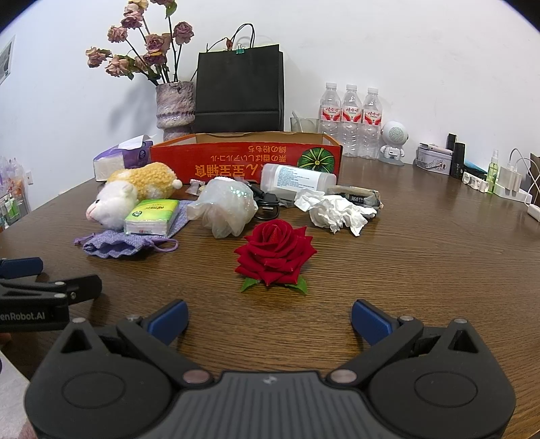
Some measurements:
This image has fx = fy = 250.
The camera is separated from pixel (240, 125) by 64.8cm.
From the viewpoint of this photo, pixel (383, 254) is 22.2cm away.
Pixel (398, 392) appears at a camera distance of 4.6cm.
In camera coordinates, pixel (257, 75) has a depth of 57.3cm.
